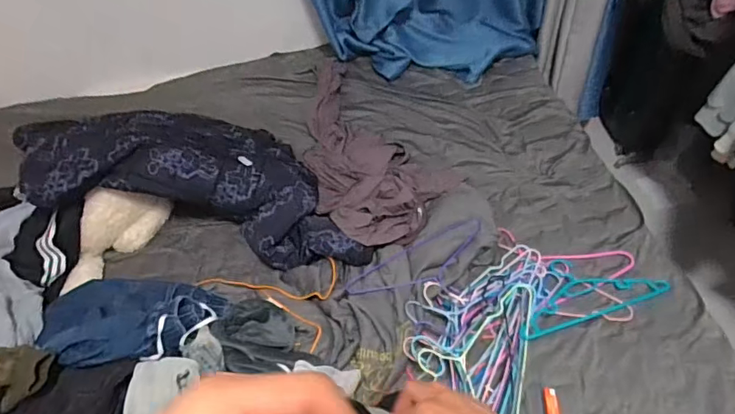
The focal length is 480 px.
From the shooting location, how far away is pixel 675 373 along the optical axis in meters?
0.977

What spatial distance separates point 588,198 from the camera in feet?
4.105

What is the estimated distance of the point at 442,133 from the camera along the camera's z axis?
4.831 ft

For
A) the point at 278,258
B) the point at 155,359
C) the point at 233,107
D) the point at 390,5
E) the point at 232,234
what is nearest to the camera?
the point at 155,359

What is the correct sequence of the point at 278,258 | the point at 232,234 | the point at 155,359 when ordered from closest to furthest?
1. the point at 155,359
2. the point at 278,258
3. the point at 232,234

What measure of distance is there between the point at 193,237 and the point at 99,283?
0.261 m

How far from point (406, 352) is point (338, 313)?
17.1 centimetres

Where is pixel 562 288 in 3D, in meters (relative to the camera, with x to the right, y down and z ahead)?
(0.457, 0.190, 1.116)

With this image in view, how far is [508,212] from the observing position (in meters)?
1.294

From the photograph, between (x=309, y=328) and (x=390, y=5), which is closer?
(x=309, y=328)

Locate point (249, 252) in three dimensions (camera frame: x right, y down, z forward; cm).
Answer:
(-32.0, 12.3, 128.8)

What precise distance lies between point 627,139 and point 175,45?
1.963 meters

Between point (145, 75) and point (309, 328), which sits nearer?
point (309, 328)

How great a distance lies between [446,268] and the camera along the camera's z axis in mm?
1131

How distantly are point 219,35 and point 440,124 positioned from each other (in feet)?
3.993

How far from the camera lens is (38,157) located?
3.821ft

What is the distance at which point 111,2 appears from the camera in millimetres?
1800

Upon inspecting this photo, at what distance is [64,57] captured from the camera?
5.906ft

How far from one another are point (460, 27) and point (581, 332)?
118.2 centimetres

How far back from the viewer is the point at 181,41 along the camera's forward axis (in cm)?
206.4

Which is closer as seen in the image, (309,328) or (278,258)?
(309,328)

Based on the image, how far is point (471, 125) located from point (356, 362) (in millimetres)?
834

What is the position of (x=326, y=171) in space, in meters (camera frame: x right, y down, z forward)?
(-0.114, -0.099, 1.326)
